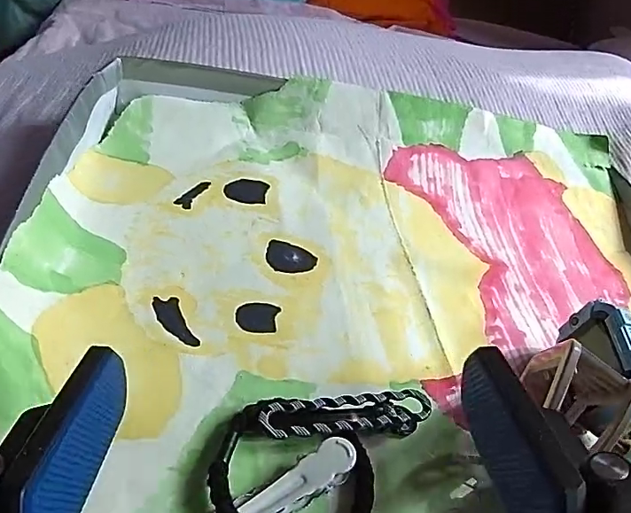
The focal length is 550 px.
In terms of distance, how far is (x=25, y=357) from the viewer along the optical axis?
144 mm

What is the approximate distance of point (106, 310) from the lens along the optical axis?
7.22 inches

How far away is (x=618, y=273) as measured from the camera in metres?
0.301

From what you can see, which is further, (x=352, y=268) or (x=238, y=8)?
(x=238, y=8)

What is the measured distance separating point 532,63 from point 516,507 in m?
0.488

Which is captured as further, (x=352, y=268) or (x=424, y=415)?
(x=352, y=268)

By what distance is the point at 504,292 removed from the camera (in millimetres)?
261

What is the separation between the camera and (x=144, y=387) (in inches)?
6.62

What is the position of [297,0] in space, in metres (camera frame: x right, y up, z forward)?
(-0.033, 0.521, 1.025)

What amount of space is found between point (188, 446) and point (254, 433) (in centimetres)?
2.2

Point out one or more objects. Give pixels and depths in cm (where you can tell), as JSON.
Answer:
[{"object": "shallow tray", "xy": [100, 110], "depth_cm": 25.3}, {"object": "black braided bracelet", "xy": [364, 496]}, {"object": "black-and-white cord strap", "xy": [338, 408]}]

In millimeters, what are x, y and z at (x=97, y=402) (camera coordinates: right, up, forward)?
(-41, -29, 96)

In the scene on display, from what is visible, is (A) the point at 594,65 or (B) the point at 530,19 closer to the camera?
(A) the point at 594,65

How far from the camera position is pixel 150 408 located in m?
0.163

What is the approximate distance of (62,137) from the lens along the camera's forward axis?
20.8 centimetres

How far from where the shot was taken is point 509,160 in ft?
1.087

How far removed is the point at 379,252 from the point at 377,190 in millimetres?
49

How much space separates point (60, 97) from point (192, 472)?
10.30 inches
